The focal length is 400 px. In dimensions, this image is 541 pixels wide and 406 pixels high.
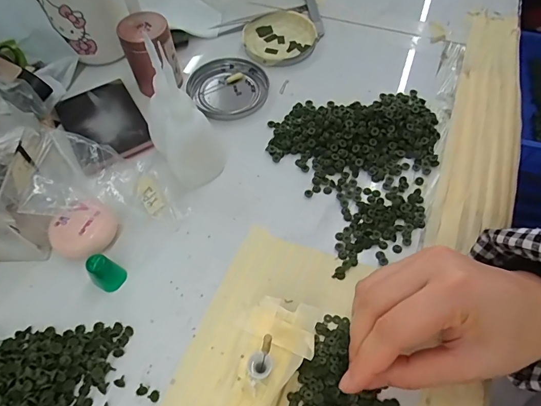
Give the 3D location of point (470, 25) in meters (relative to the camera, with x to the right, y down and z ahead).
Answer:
(0.225, -0.200, 0.453)

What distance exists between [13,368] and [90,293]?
65 mm

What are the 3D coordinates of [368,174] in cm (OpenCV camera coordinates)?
(8.5, -2.5, 34.8)

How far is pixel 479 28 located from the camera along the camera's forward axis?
453mm

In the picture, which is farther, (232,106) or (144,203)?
(232,106)

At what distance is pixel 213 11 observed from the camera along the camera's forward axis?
465 mm

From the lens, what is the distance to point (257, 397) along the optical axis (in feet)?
0.747

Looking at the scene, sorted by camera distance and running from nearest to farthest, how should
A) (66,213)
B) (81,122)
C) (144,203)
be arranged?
(66,213) → (144,203) → (81,122)

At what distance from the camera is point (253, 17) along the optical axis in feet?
1.508

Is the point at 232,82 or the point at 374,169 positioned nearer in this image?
the point at 374,169

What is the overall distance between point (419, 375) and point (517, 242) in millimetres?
103

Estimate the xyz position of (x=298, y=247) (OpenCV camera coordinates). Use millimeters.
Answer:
(22, 35, 314)

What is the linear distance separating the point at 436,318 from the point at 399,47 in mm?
338

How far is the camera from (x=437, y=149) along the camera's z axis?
0.359 metres

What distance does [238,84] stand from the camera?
16.30 inches

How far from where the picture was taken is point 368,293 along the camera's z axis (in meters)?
0.233

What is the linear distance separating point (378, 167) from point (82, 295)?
25.8 centimetres

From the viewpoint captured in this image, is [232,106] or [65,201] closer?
[65,201]

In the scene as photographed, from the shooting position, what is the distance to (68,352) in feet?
0.866

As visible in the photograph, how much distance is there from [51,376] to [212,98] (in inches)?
10.70

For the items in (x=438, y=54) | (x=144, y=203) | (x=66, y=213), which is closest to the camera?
(x=66, y=213)

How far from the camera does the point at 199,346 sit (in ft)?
0.907

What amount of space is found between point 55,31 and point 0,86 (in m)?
0.097
